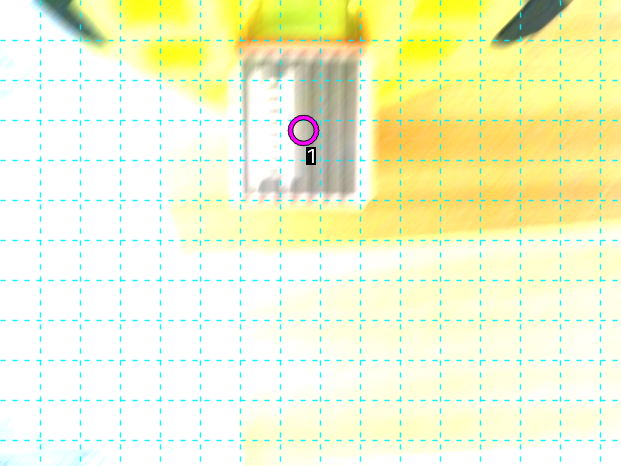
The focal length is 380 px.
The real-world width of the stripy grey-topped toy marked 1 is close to 1.0 inches.
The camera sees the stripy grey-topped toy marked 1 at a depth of 2.7 inches.
